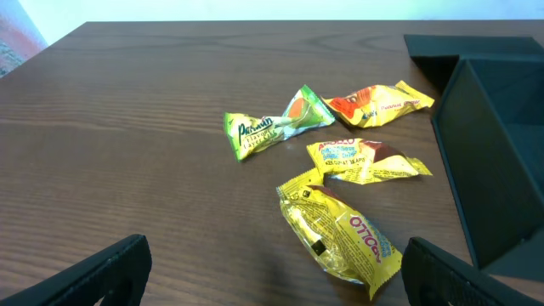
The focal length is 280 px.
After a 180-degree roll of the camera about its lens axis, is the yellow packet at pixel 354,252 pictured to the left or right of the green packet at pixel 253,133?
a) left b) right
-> a
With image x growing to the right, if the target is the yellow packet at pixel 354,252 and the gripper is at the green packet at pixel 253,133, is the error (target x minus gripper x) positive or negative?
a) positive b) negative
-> a
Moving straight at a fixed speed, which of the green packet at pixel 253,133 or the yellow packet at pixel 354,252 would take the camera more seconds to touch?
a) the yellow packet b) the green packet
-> b
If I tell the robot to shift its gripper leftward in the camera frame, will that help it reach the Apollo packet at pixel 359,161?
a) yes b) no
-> b
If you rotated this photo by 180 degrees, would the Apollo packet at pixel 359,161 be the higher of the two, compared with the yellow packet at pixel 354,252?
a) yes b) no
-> b
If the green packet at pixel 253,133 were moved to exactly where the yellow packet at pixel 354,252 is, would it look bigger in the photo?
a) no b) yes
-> b
